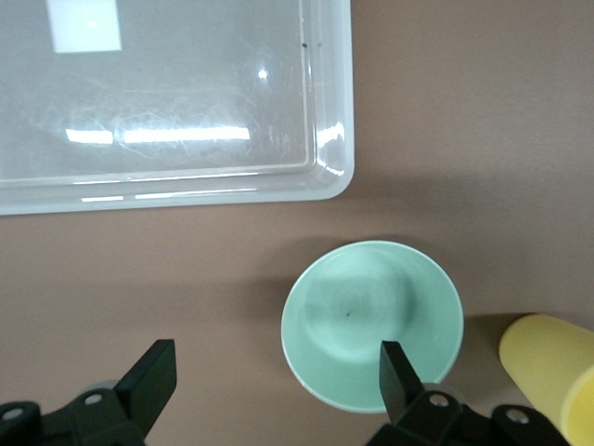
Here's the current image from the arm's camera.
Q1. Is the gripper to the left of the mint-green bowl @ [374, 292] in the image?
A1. Yes

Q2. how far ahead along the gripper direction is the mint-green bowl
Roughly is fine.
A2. ~0.11 meters

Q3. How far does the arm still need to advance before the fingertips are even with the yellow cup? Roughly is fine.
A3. ~0.07 meters

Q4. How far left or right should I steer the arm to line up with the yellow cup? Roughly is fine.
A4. Right by 0.17 meters

